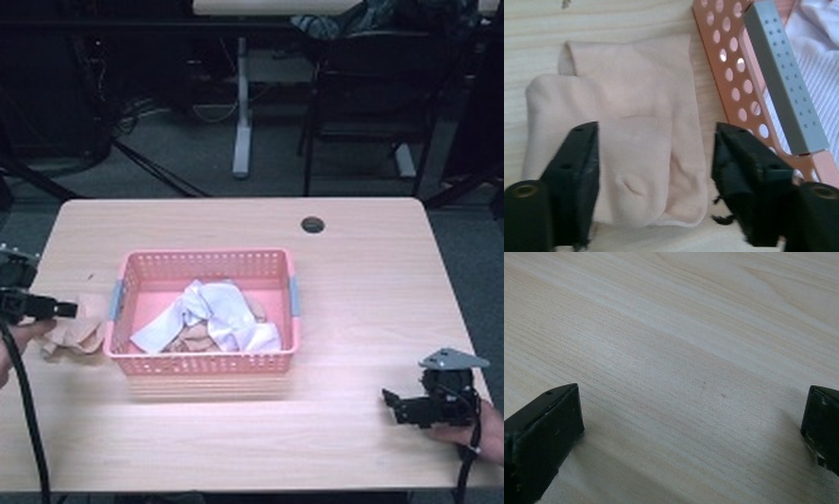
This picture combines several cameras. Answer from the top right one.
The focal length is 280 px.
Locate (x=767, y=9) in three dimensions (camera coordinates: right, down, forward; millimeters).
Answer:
(47, -58, 145)

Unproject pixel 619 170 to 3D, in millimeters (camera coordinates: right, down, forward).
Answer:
(-31, 26, 160)

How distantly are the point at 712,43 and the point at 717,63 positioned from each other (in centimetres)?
1.6

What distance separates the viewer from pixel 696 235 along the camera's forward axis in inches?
7.59

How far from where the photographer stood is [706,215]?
7.82 inches

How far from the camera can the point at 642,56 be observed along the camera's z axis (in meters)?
0.197

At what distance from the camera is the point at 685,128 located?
0.192m

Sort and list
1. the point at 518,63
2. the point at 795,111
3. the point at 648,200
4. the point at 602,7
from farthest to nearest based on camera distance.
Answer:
the point at 602,7
the point at 518,63
the point at 648,200
the point at 795,111

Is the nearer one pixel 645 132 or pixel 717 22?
pixel 645 132

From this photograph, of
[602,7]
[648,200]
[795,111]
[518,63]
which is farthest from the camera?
[602,7]

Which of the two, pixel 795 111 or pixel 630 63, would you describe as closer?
pixel 795 111

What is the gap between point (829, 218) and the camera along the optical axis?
0.214ft

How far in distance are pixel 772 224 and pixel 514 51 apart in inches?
7.50

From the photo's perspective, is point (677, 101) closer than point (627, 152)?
No

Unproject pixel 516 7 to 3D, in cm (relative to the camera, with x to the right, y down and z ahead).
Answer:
(-11.5, -8.8, 19.0)

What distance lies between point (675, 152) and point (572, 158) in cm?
11.5

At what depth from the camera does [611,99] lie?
0.182 meters

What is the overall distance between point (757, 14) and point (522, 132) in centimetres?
15.6

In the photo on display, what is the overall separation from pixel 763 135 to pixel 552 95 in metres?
0.134

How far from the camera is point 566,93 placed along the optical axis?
161 mm

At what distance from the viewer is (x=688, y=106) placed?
7.71 inches

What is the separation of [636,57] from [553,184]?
143 millimetres

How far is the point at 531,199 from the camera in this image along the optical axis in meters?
0.061
